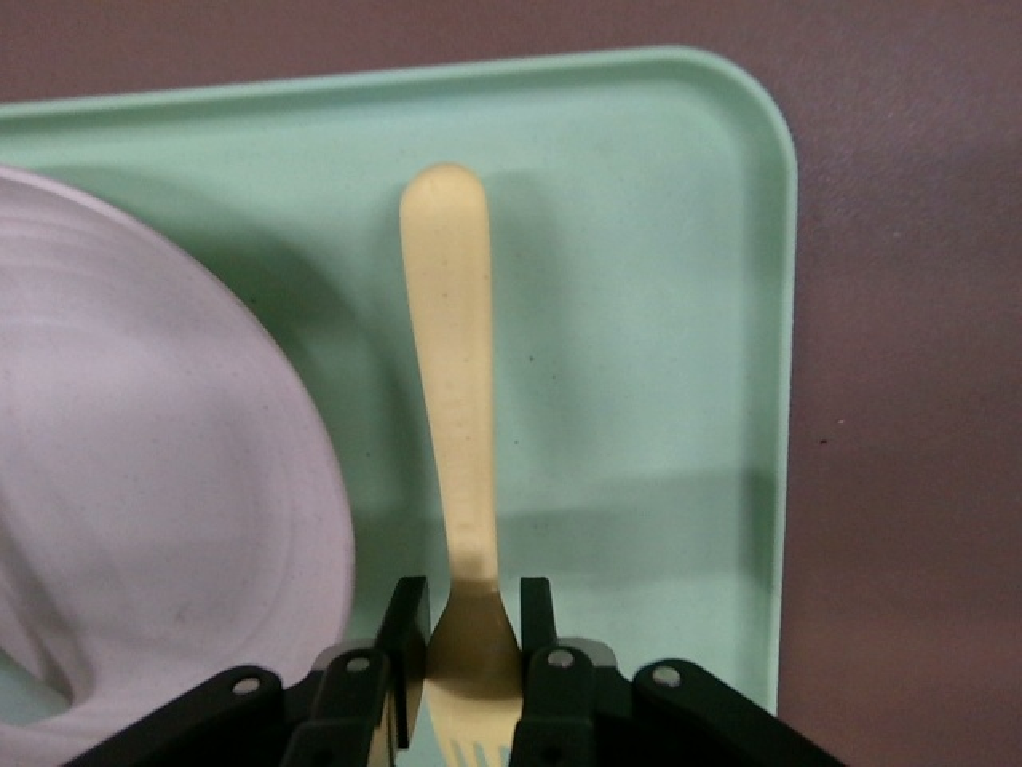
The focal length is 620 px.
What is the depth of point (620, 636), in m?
0.200
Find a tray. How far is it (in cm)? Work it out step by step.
Pixel: (639, 286)
Edges: (383, 611), (401, 71)
Span in the image = √((401 − 383)² + (611 − 71)²) = 540 px
Physical span ≈ 16.0 cm
Depth = focal length × physical span / span in the image = 620 × 16.0 / 540 = 18.4 cm
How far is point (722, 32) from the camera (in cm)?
16.0
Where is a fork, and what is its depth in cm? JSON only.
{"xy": [455, 433], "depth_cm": 14.4}
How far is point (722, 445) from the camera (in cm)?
18.4
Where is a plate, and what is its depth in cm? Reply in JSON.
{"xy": [160, 446], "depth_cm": 18.5}
